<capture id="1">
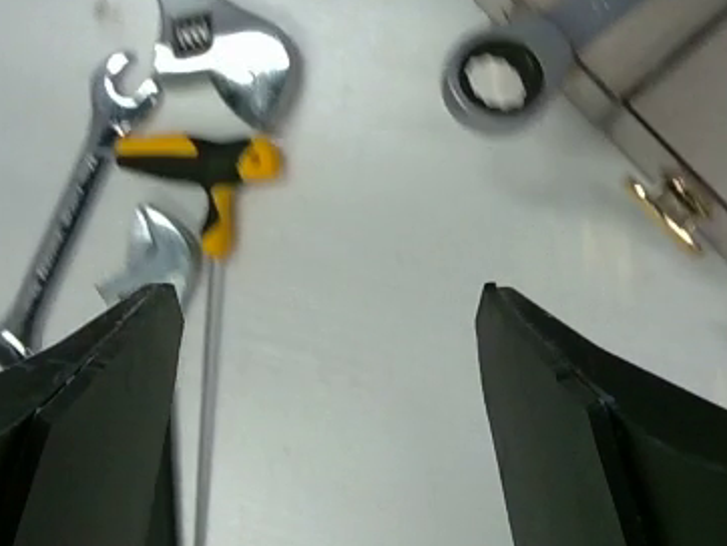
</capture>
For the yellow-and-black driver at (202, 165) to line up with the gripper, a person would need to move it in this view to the right.
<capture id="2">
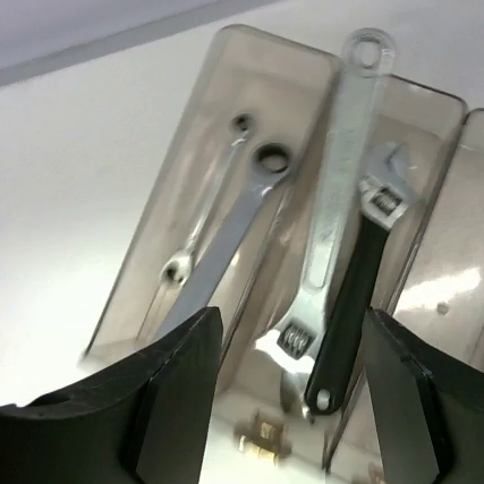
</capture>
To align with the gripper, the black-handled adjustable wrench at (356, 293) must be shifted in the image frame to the left.
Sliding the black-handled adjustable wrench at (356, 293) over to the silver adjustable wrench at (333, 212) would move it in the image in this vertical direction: up.
